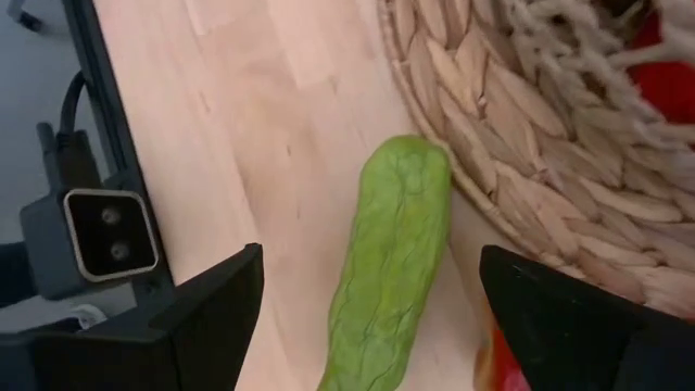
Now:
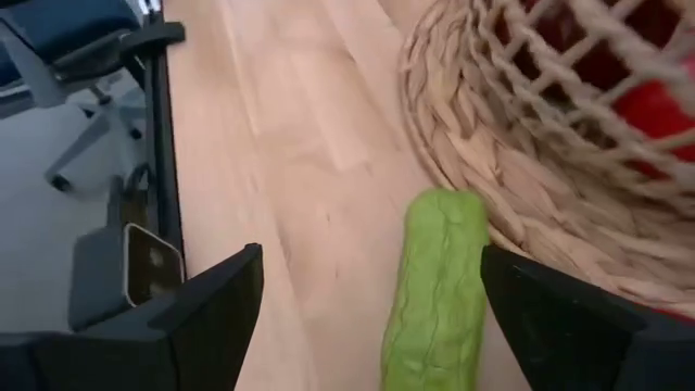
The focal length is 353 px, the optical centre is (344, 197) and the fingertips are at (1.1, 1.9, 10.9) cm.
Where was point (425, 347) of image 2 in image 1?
[367, 319]
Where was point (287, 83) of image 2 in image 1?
out of view
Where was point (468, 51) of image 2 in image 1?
out of view
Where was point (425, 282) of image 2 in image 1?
[373, 257]
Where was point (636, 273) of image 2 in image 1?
[604, 232]
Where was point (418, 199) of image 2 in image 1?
[377, 154]
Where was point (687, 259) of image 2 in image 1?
[663, 219]
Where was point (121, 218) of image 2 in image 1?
[62, 181]
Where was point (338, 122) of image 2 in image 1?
[298, 15]
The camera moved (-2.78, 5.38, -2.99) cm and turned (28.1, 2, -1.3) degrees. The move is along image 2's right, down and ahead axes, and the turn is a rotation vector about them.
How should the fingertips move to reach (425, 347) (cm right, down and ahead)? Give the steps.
In image 1: (367, 319)
Lens distortion: small
Corrected for the turn = (367, 319) rotated by (-28.1, -2, 1.3) degrees = (355, 578)
Disparity in y = 578 - 347 = 231 px
Pixels from centre = 578 - 197 = 381 px
Depth = (focal length · move down - pixels from centre · move ahead) / disparity = (353 · 5.38 - 381 · (-2.99)) / 231 = (1899.14 - (-1139.19)) / 231 = 3038.33 / 231 = 13.2 cm
Right of the camera = (x - centre x) · depth / focal length = (425 - 344) · 13.2 / 353 = 3.0 cm
Down from the camera = (y - centre y) · depth / focal length = (347 - 197) · 13.2 / 353 = 5.6 cm
Offset = (right, down, depth) - fingertips = (3.0, 5.6, 13.2) - (1.1, 1.9, 10.9) = (1.9, 3.7, 2.3) cm
If I closed now, would that point be between the fingertips? no
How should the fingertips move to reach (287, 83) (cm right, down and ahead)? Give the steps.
In image 1: out of view, so can't triangulate
Estimated depth ≈ 27.5 cm
Right of the camera = (x - centre x) · depth / focal length = (287 - 344) · 27.5 / 353 = -4.4 cm
Down from the camera = (y - centre y) · depth / focal length = (83 - 197) · 27.5 / 353 = -8.9 cm
Offset = (right, down, depth) - fingertips = (-4.4, -8.9, 27.5) - (1.1, 1.9, 10.9) = (-5.5, -10.8, 16.6) cm
If I closed now, would that point be between the fingertips? no
